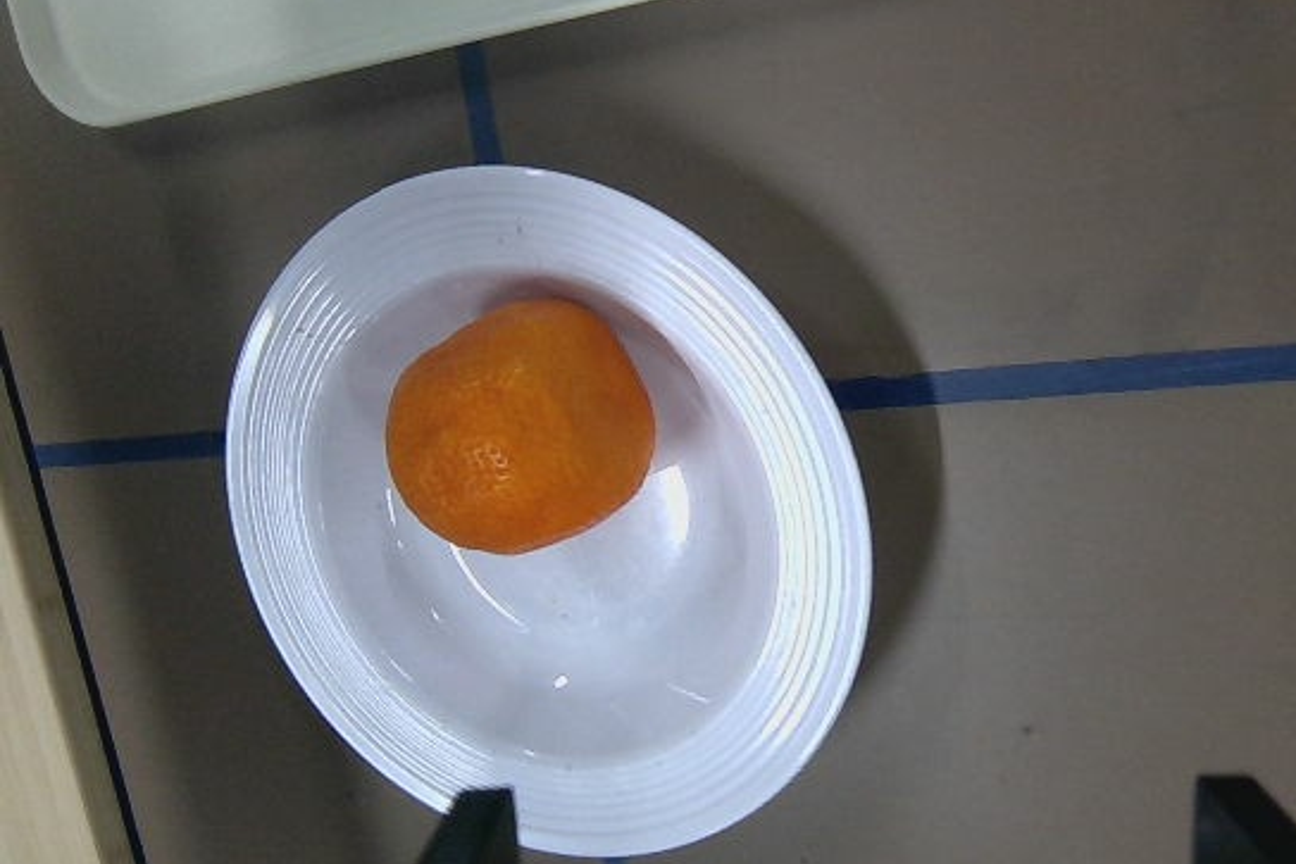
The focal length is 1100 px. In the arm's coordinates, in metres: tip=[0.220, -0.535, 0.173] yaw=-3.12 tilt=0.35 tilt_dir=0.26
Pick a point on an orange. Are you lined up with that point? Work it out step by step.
Orange: at (520, 424)
Where the gripper would land: (1008, 504)
Offset right in the picture ≈ -0.121 m
Offset up in the picture ≈ 0.030 m
Picture right, in the arm's axes = (cos(yaw), sin(yaw)) = (cos(-3.12), sin(-3.12)) = (-1.000, -0.022)
Picture up, in the arm's axes = (-sin(yaw), cos(yaw)) = (0.022, -1.000)
Move = offset right × picture right + offset up × picture up = -0.121 × (-1.000, -0.022) + 0.030 × (0.022, -1.000) = (0.122, -0.027) m
Goal = tip + move = (0.220, -0.535) + (0.122, -0.027) = (0.342, -0.562) m
Length of the move = √(0.122² + (-0.027)²) = 0.125 m
Lined up (within 0.02 m)? 0.125 ≥ 0.02, so no
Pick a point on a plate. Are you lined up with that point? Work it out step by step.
Plate: at (649, 670)
Where the gripper would land: (1008, 504)
Offset right in the picture ≈ -0.116 m
Offset up in the picture ≈ -0.065 m
Picture right, in the arm's axes = (cos(yaw), sin(yaw)) = (cos(-3.12), sin(-3.12)) = (-1.000, -0.022)
Picture up, in the arm's axes = (-sin(yaw), cos(yaw)) = (0.022, -1.000)
Move = offset right × picture right + offset up × picture up = -0.116 × (-1.000, -0.022) + (-0.065) × (0.022, -1.000) = (0.115, 0.068) m
Goal = tip + move = (0.220, -0.535) + (0.115, 0.068) = (0.335, -0.467) m
Length of the move = √(0.115² + 0.068²) = 0.134 m
Lined up (within 0.02 m)? 0.134 ≥ 0.02, so no
